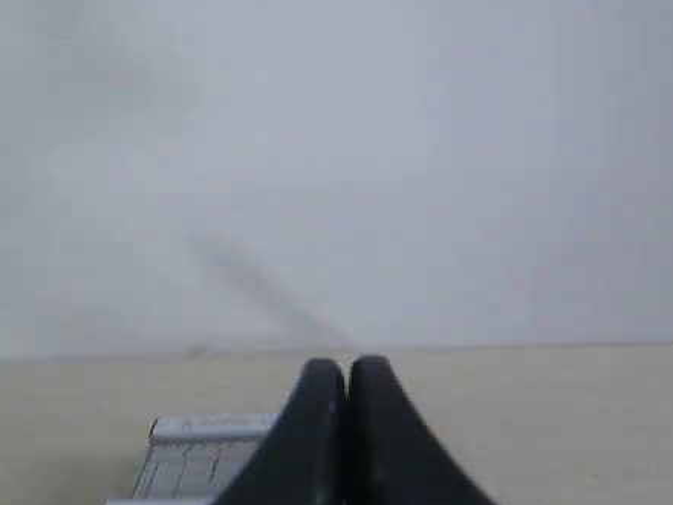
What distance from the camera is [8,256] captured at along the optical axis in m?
0.709

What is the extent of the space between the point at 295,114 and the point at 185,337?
257mm

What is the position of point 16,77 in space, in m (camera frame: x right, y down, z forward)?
(-0.262, -0.144, 0.621)

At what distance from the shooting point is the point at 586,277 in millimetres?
658

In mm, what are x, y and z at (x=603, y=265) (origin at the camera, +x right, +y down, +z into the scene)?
(230, 11, 650)

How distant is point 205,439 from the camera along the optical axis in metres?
0.576

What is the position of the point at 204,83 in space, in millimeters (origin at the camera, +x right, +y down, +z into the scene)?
(-107, -137, 605)

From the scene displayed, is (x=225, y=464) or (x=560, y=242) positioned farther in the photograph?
(x=560, y=242)

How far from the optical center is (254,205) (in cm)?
65.6

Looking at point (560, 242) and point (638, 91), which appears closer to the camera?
point (638, 91)

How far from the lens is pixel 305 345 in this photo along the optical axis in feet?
2.380

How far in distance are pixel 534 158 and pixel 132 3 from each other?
1.117 ft

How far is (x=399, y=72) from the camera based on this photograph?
1.912 ft

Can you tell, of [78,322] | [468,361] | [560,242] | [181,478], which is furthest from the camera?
[78,322]

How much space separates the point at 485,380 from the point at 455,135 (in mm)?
217

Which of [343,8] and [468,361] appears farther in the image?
[468,361]

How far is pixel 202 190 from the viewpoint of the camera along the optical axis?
0.654 meters

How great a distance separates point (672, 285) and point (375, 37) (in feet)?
1.100

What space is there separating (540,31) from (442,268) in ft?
0.722

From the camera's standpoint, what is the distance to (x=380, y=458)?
3.46 inches

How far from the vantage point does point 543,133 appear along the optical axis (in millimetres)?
596

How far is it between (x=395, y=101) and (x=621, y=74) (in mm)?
173

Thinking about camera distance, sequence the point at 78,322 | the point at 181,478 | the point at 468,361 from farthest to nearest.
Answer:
1. the point at 78,322
2. the point at 468,361
3. the point at 181,478
